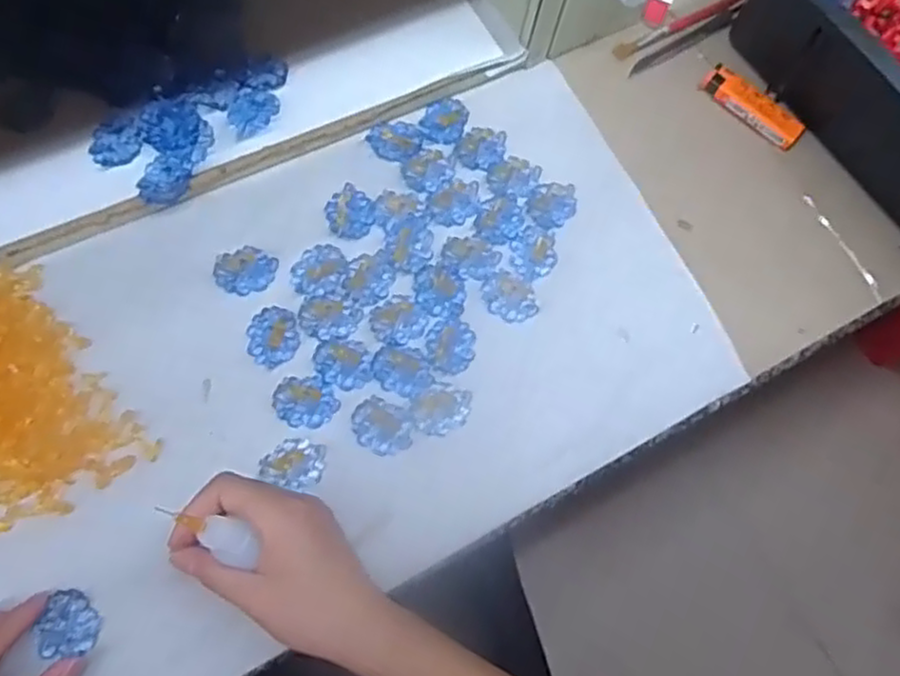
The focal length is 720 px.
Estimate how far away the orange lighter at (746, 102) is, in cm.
53.4
